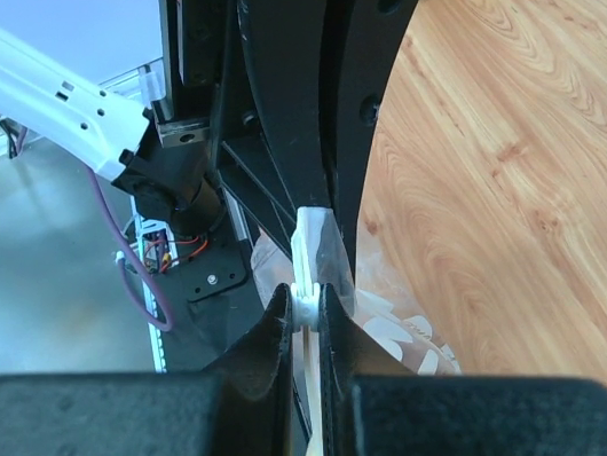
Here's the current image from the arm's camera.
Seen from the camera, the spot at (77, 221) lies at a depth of 0.572 m.
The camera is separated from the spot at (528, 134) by 0.472 m.
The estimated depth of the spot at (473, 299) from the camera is 0.407 m.
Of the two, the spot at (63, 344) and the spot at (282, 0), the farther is the spot at (63, 344).
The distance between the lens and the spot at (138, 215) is 0.548 m.
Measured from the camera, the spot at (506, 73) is 0.517 m away.
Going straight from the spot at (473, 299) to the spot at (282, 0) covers 0.367 m.
